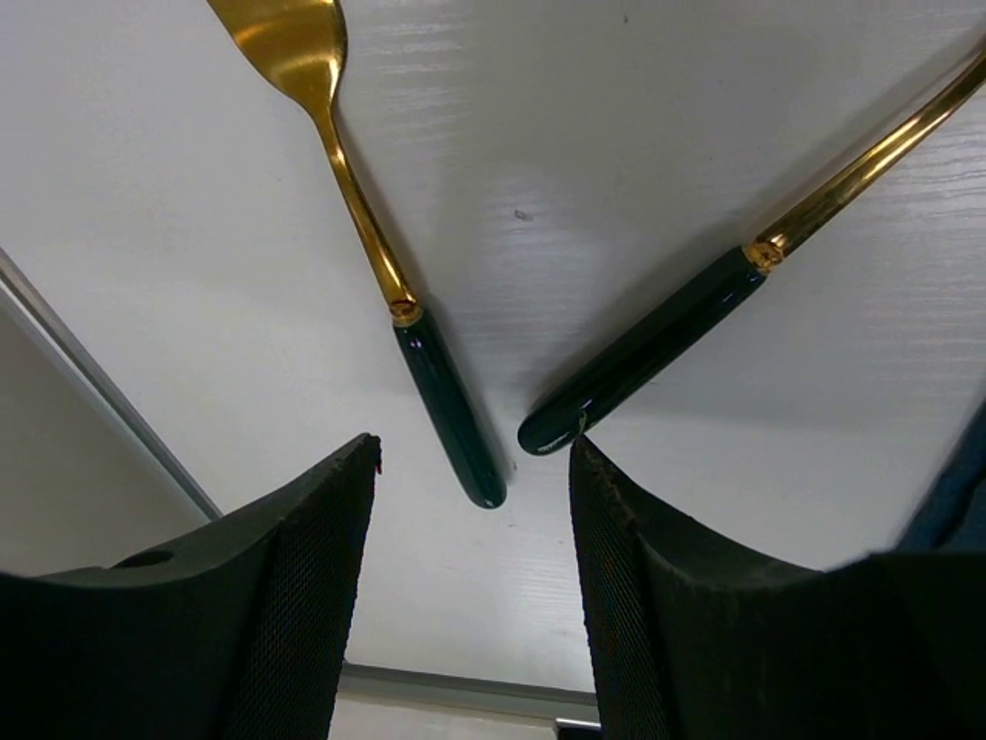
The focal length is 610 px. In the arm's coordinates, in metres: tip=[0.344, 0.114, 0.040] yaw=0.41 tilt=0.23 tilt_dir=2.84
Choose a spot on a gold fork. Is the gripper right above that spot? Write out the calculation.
Gold fork: pixel (332, 93)
Going straight down, the gripper lands at: (490, 368)
Error right in the image ≈ -0.032 m
Error up in the image ≈ 0.074 m
Image right, in the arm's axes = (cos(yaw), sin(yaw)) = (cos(0.41), sin(0.41)) = (0.917, 0.399)
Image up, in the arm's axes = (-sin(yaw), cos(yaw)) = (-0.399, 0.917)
Move = error right × image right + error up × image up = -0.032 × (0.917, 0.399) + 0.074 × (-0.399, 0.917) = (-0.059, 0.055) m
Goal = tip + move = (0.344, 0.114) + (-0.059, 0.055) = (0.285, 0.169) m
Distance to move = √((-0.059)² + 0.055²) = 0.081 m
Lined up (within 0.02 m)? 0.081 ≥ 0.02, so no
